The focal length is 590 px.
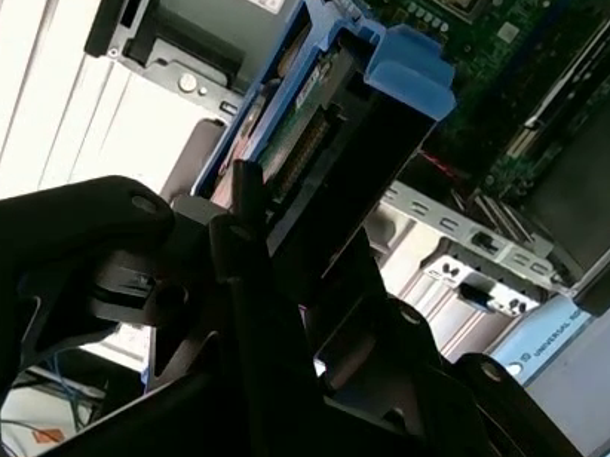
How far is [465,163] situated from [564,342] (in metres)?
0.226

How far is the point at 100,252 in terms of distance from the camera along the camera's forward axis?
9.7cm

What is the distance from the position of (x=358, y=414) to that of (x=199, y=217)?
0.174 ft

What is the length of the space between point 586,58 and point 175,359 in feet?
1.284

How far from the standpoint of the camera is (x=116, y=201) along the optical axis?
0.344 ft

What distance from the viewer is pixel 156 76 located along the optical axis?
0.315m

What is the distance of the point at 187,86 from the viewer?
31.8 centimetres

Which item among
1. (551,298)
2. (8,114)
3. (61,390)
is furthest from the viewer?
(61,390)

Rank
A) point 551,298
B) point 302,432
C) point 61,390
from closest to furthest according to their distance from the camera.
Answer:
point 302,432 < point 551,298 < point 61,390

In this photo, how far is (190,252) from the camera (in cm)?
11.1

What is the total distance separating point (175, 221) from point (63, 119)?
43.5cm

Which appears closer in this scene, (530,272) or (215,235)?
(215,235)

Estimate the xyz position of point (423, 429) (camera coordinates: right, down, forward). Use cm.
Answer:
(1.8, 3.1, 9.0)

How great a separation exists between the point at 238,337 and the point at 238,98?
25.5cm

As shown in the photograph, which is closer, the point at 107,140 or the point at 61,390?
the point at 107,140

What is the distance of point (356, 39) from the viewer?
0.470ft

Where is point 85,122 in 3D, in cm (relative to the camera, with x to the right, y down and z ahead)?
(-19.1, -9.2, 50.0)

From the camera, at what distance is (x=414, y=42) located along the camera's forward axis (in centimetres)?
12.5

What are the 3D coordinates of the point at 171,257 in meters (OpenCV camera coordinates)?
(-0.025, 0.005, 0.106)

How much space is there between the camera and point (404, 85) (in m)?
0.120

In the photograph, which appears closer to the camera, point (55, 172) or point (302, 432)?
point (302, 432)

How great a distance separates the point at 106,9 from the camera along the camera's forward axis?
299 mm

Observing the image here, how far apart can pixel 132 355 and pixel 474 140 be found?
0.407m
